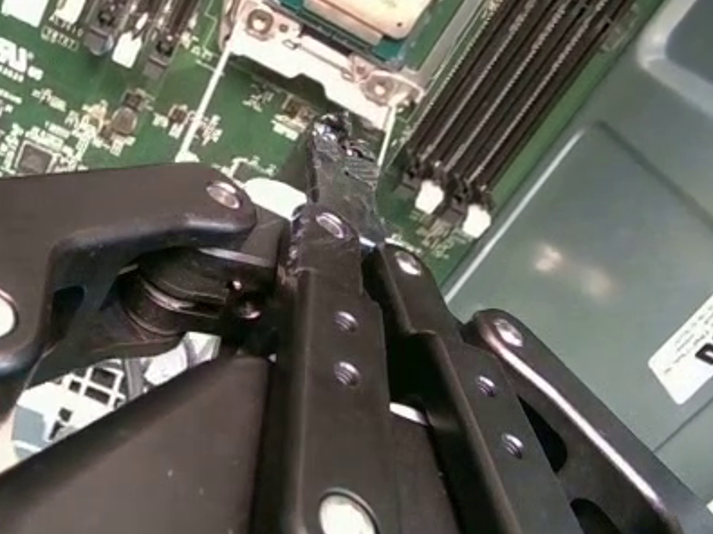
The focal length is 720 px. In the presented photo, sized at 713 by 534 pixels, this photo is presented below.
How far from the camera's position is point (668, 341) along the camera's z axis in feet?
0.61

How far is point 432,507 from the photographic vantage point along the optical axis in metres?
0.08

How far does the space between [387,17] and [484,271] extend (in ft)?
0.34

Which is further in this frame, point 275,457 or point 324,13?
point 324,13

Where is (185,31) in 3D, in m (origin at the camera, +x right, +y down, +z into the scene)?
(-0.057, -0.079, 0.230)

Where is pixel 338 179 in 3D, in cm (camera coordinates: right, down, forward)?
(-0.4, -1.8, 14.7)

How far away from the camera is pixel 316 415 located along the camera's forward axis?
0.249 ft

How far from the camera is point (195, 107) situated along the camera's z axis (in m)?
0.25

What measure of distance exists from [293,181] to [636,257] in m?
0.11

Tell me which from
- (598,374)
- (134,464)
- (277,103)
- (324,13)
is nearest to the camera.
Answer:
(134,464)

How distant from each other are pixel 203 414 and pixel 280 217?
0.06 metres

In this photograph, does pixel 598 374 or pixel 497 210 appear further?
pixel 497 210

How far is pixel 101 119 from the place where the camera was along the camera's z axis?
0.24m

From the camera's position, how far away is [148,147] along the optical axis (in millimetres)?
252

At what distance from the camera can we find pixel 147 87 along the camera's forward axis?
240 mm

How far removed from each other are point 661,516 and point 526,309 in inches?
5.77

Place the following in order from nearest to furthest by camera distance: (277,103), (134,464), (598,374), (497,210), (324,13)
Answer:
(134,464), (598,374), (324,13), (277,103), (497,210)

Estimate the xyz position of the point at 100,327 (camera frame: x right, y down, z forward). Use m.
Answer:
(-0.038, 0.009, 0.103)

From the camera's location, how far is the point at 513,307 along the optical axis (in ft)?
0.82

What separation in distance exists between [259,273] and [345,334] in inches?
1.03

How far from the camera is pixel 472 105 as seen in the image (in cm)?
25.1

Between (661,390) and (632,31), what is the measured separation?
0.13 m
